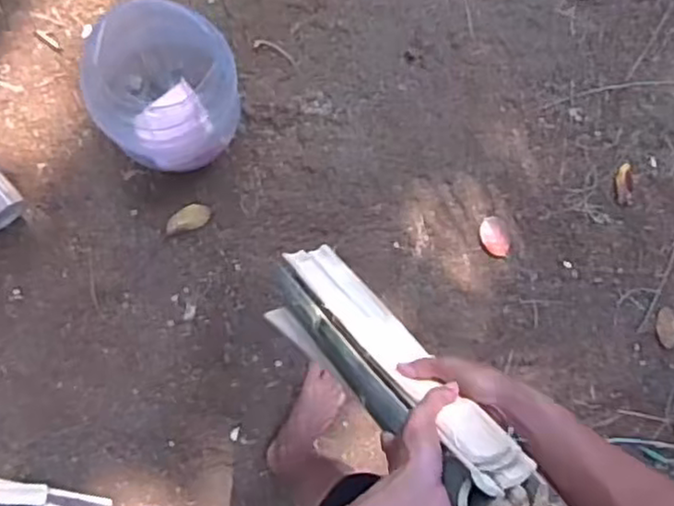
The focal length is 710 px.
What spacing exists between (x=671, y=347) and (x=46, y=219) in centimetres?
130.2

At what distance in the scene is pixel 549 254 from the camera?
4.821 ft

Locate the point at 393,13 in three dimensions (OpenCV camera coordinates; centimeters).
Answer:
(11.5, -48.7, 145.7)

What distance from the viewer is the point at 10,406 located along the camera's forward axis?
139.9 cm

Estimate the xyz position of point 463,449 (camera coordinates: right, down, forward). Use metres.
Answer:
(0.101, 0.157, 0.560)

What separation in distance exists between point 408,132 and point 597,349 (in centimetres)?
59.9

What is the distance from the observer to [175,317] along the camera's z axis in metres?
1.413

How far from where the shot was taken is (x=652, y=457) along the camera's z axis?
1.476m

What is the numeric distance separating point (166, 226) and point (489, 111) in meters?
0.697

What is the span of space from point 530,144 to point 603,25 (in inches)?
11.98

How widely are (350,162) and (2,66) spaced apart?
0.709 m

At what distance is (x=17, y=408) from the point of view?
1401 millimetres

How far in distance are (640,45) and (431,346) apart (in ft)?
2.553

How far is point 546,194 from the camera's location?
1.468 metres

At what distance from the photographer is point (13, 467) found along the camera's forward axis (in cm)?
139.0

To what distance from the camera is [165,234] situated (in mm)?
1403

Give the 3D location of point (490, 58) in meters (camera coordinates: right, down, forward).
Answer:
(0.319, -0.402, 1.475)

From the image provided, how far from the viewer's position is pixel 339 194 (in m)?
1.441
